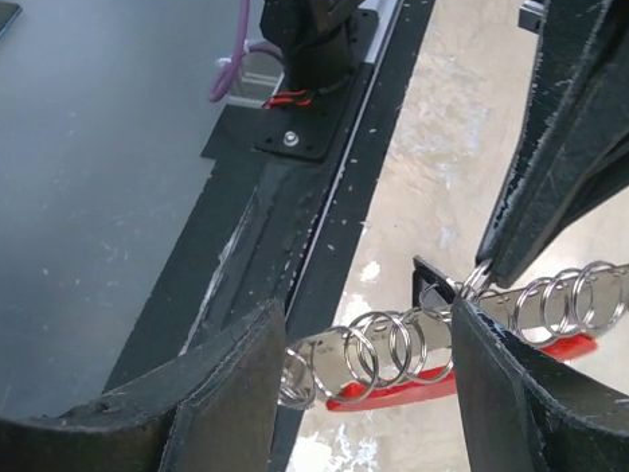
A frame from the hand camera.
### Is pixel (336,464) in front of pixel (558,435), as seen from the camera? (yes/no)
no

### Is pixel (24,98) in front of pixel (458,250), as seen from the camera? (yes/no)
no

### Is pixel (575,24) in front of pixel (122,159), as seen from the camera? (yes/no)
yes

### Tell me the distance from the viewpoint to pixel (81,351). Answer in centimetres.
43.0

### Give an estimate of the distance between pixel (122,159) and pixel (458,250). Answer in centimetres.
32.5

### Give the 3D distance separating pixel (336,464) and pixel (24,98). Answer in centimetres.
49.3

